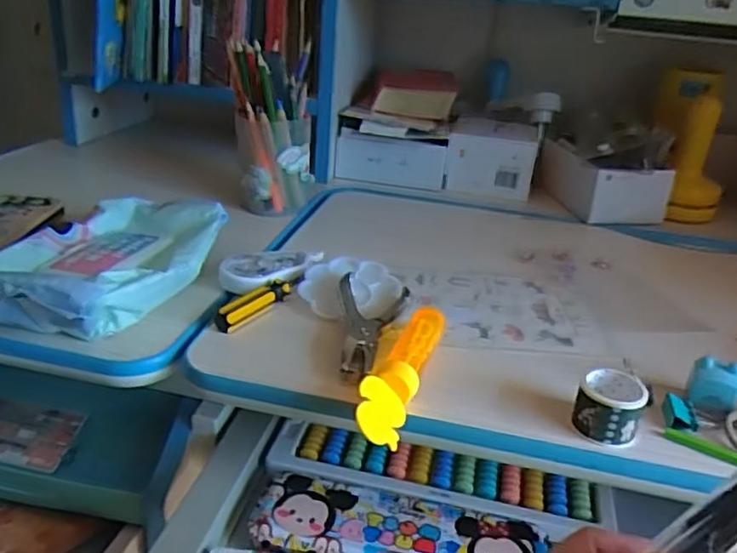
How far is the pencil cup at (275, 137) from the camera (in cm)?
64.9
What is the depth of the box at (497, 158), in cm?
79.2
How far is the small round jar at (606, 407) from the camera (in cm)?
38.0
